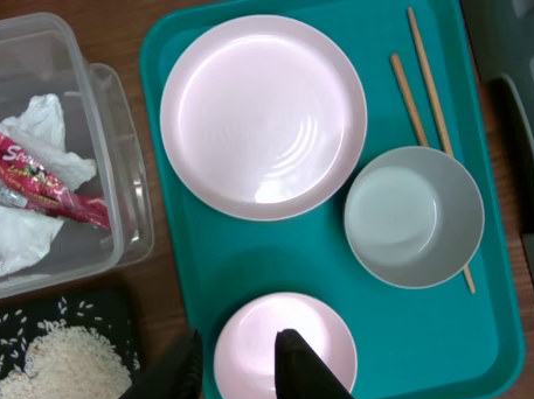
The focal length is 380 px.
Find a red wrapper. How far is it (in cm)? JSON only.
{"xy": [22, 186], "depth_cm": 30.8}
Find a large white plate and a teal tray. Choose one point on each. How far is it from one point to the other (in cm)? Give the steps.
Large white plate: pixel (264, 103), depth ≈ 36.1 cm
Teal tray: pixel (438, 336), depth ≈ 36.5 cm
Difference across the image ≈ 28.1 cm
Depth difference = 36.5 − 36.1 = 0.4 cm
Distance = √(difference across the image² + depth difference²) = √(28.1² + 0.4²) = 28.1 cm
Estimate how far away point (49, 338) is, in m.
0.358
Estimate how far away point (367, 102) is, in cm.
36.5
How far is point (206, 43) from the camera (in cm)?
34.8
